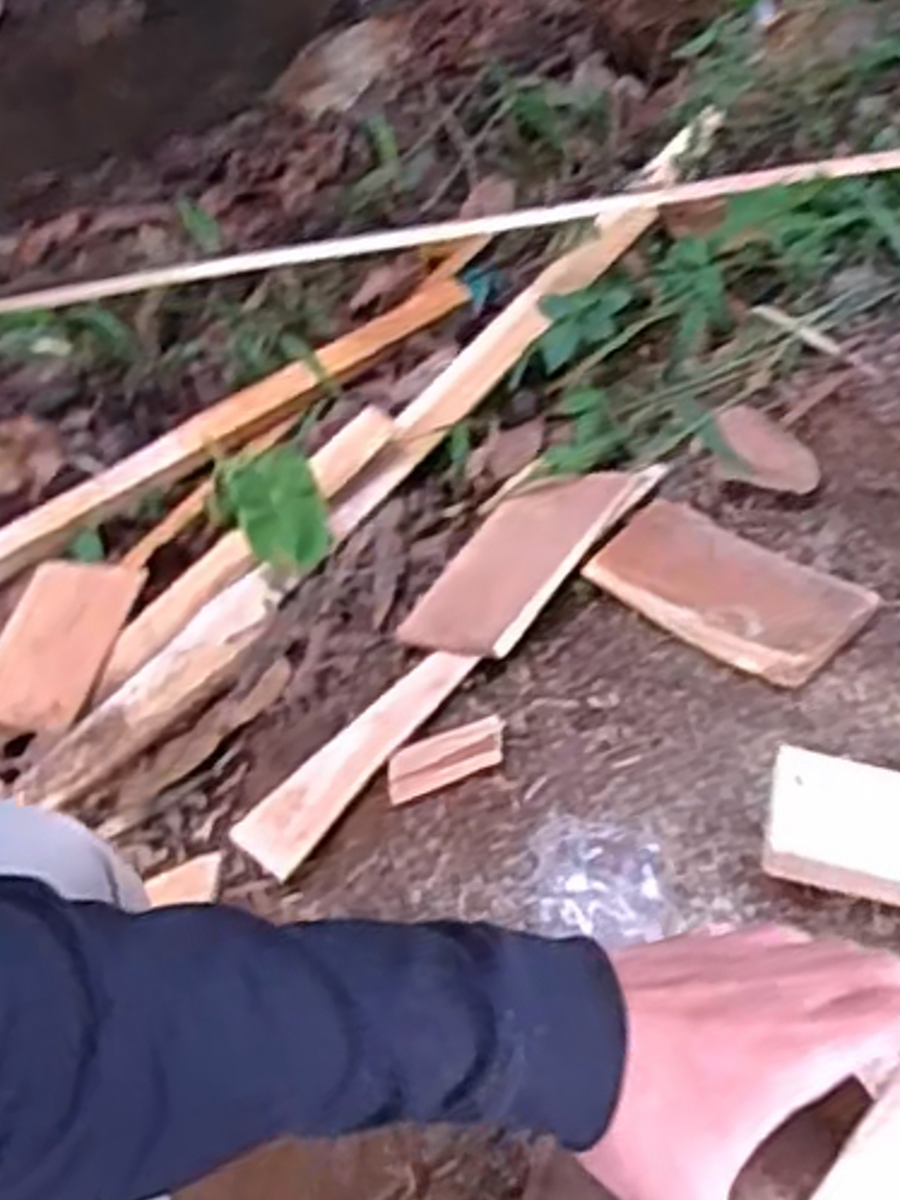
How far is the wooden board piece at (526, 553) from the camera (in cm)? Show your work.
Edges: (396, 639), (659, 473)
Real size ≈ 22.0 cm
Size in pixels = √((659 - 396)² + (639 - 473)²) = 311 px
Focal length ≈ 1360 px
Depth = focal length · real size / size in pixels = 1360 · 22.0 / 311 = 96.2 cm
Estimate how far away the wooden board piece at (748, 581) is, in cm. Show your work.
Edges: (611, 537), (847, 647)
Real size ≈ 16.8 cm
Size in pixels = √((847 - 611)² + (647 - 537)²) = 260 px
Depth = focal length · real size / size in pixels = 1360 · 16.8 / 260 = 87.9 cm
